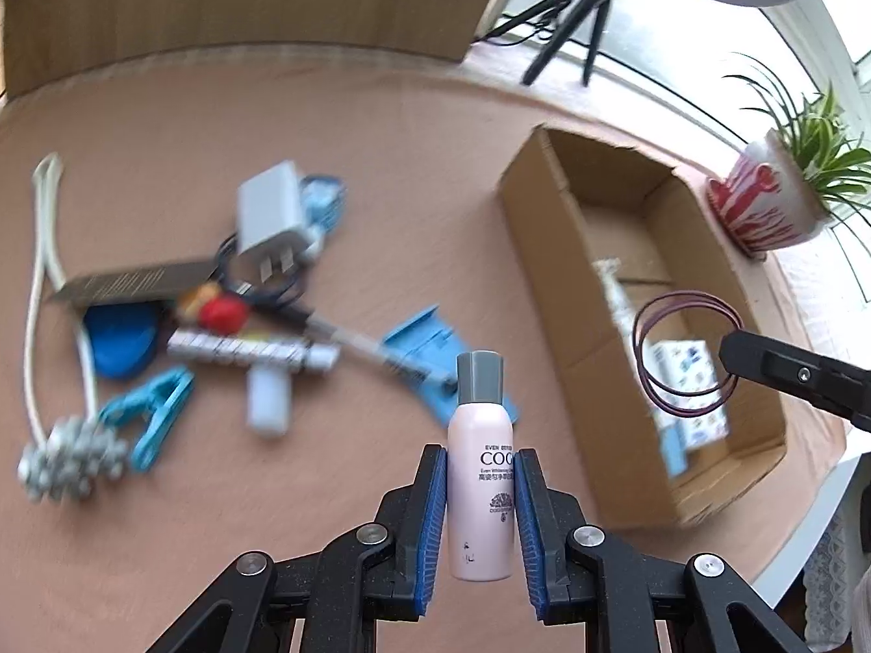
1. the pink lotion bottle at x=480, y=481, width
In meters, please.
0.020 m
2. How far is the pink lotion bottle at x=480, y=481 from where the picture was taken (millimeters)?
113 mm
